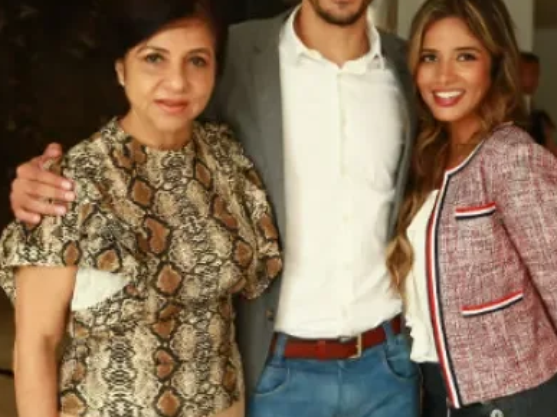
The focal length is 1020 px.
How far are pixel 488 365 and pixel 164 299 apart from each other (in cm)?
59

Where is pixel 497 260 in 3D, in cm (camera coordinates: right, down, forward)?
(39, 9, 181)

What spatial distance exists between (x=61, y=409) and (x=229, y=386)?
289mm

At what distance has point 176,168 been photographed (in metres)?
1.75

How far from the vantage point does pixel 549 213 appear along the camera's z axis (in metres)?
1.78

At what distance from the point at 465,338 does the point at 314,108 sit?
529 mm

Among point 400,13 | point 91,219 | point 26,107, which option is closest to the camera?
point 91,219

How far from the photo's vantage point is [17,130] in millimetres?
9766

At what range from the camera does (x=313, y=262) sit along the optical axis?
1945mm

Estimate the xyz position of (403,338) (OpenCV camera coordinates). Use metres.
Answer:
(0.25, 0.26, 1.99)

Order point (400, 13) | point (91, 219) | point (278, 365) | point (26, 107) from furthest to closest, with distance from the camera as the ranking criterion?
point (26, 107)
point (400, 13)
point (278, 365)
point (91, 219)

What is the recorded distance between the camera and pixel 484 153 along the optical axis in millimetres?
1836

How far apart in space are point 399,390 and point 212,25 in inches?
30.8

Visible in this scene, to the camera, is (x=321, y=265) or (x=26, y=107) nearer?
(x=321, y=265)

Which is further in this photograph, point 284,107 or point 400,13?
point 400,13

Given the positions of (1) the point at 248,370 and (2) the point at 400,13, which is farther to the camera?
(2) the point at 400,13

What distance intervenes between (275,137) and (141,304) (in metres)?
0.43

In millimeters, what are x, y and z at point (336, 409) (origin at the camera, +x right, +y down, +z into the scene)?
(110, 385, 1943)

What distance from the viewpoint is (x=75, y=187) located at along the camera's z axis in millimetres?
1646

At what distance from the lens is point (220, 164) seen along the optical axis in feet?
6.04

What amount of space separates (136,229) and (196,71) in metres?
0.29

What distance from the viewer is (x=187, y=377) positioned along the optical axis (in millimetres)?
1727

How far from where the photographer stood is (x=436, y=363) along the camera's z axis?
1909 mm
